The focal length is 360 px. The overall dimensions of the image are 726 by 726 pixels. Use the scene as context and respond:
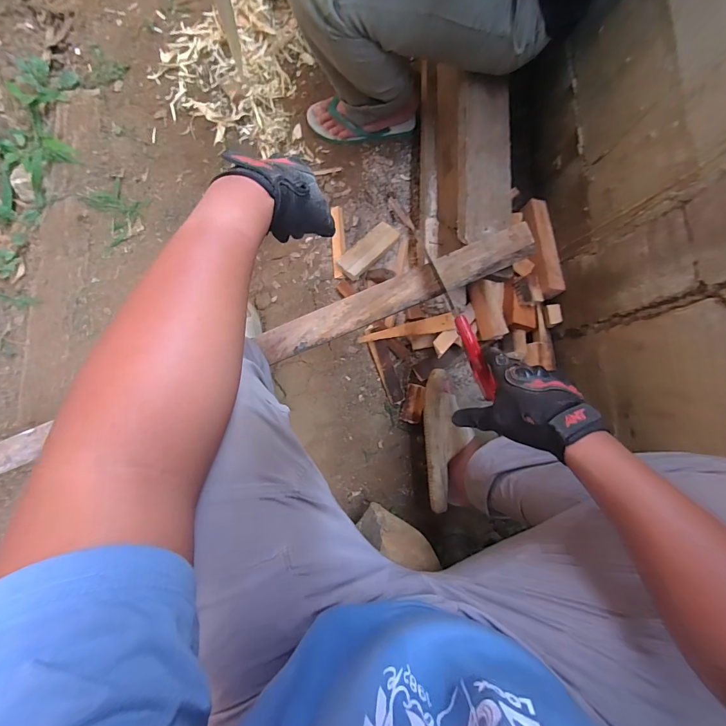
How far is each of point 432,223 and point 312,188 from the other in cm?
50.4

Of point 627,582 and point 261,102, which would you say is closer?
point 627,582

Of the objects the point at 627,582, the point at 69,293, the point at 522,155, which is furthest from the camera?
the point at 522,155

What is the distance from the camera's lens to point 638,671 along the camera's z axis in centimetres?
36.9

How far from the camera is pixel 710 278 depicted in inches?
19.72

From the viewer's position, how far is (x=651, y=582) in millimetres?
352

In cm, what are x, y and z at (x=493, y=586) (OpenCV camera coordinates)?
(15.6, 26.8, 45.6)

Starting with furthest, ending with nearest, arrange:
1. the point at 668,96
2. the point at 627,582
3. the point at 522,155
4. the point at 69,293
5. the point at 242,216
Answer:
the point at 522,155 > the point at 69,293 > the point at 668,96 > the point at 627,582 > the point at 242,216

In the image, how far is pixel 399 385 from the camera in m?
0.831

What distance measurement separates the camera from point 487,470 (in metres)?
0.692

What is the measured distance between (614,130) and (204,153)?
0.879m

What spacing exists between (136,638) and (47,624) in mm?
35

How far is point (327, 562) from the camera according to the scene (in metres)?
0.371

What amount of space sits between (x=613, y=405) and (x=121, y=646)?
0.745 m

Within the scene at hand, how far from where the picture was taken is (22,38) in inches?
35.56

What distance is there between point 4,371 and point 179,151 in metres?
0.667

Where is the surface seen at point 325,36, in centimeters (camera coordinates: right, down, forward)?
(-5.7, -49.2, 52.2)

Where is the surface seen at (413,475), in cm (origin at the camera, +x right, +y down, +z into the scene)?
(11.2, 25.4, 84.6)

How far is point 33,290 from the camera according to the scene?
0.791 meters

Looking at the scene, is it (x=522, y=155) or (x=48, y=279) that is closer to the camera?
(x=48, y=279)

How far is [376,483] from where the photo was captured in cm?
82.0

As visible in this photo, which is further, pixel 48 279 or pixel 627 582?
pixel 48 279

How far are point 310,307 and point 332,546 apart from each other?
0.583 m
